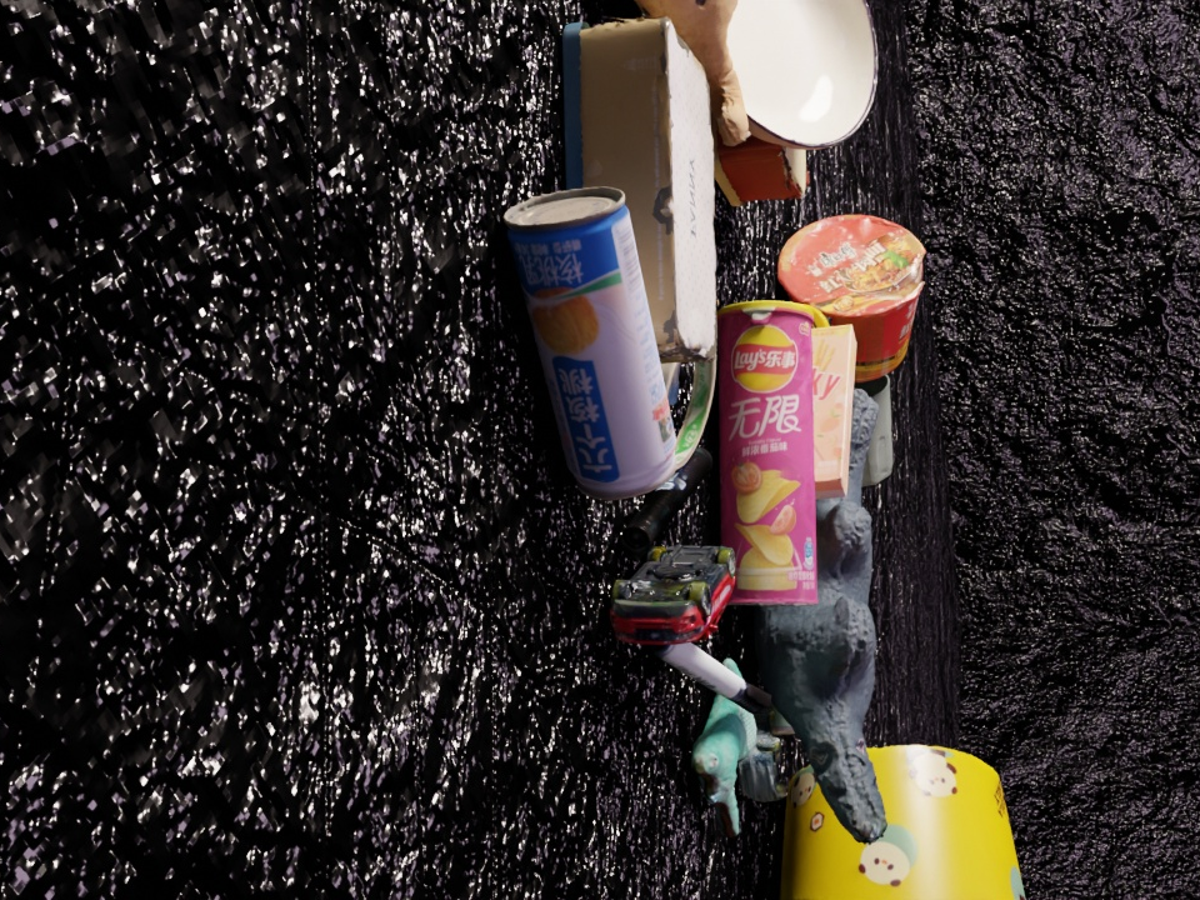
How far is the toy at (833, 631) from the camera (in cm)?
86.8
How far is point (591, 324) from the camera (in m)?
0.493
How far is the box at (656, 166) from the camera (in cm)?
59.5
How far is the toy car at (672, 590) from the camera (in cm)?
62.5
